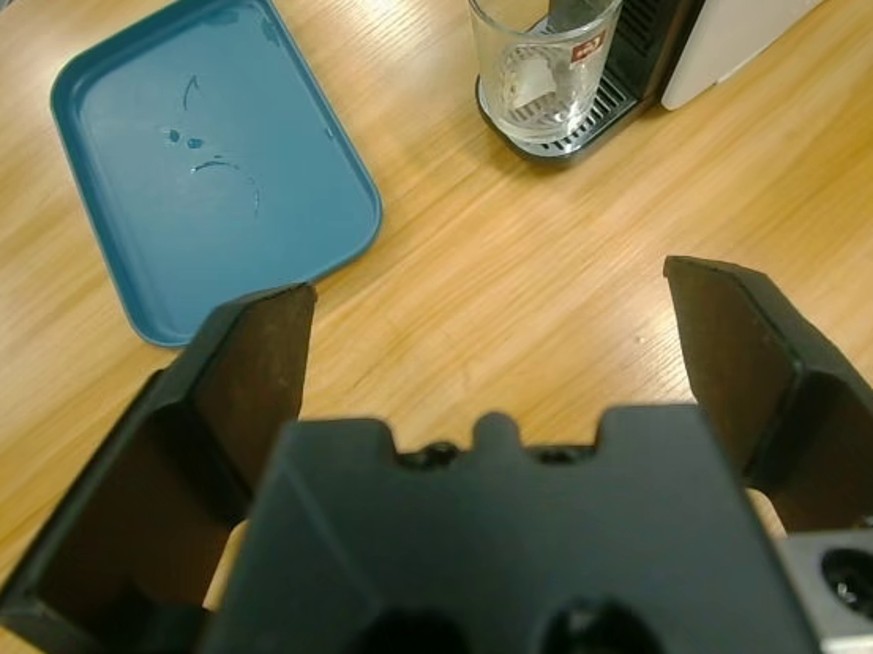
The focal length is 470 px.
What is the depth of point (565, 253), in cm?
28.9
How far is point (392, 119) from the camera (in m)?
0.315
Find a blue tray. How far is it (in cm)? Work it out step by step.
Pixel: (212, 163)
Edges: (89, 222), (324, 99)
Size in the image = sqrt((324 - 89)^2 + (222 - 99)^2) = 265 px
Actual size: about 17.1 cm
Depth = focal length * actual size / size in the image = 470 * 17.1 / 265 = 30.3 cm
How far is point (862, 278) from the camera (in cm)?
27.6
